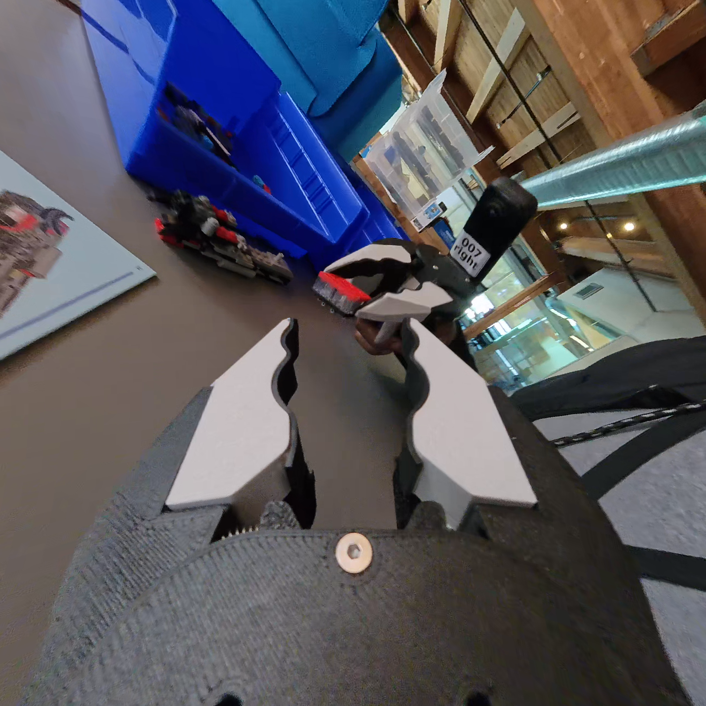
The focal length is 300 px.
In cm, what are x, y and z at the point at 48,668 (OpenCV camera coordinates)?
(-4.3, 4.5, 4.2)

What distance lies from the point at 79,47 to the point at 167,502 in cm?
42.1

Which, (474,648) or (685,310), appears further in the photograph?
(685,310)

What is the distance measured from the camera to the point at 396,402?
36.6 centimetres

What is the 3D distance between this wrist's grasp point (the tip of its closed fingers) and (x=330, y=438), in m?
0.110

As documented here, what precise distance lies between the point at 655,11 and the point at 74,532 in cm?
463.6

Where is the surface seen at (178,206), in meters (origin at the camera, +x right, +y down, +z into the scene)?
(-0.115, -0.097, 0.196)

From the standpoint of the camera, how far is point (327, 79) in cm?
48.1

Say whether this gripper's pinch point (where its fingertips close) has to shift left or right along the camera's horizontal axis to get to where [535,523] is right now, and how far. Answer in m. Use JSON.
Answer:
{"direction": "right", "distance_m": 0.035}

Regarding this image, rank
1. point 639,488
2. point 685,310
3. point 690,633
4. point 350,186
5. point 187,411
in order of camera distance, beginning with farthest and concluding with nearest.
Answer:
point 685,310, point 350,186, point 639,488, point 690,633, point 187,411

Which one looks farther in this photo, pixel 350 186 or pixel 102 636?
pixel 350 186

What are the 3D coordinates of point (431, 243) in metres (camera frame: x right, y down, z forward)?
(0.419, -0.580, 1.575)

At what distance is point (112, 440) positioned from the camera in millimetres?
118

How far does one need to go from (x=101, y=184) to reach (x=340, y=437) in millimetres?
238

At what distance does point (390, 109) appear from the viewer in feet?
2.082

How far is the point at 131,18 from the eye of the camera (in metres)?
0.212

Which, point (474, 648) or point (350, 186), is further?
point (350, 186)

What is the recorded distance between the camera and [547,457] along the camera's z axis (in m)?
0.071

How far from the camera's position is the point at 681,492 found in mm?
183

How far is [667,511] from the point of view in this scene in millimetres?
179

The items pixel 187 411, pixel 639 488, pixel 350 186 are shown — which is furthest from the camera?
pixel 350 186

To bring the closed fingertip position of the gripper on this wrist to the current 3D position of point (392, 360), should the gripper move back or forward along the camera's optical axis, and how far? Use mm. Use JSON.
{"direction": "forward", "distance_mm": 295}

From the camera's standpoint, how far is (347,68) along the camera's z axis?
0.472 meters

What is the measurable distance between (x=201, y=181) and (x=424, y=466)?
10.28 inches

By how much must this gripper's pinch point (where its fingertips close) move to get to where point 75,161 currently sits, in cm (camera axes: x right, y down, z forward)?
(-17.4, -10.4, 3.3)

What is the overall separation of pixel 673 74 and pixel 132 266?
4.553m

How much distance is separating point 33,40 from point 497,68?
21.047 ft
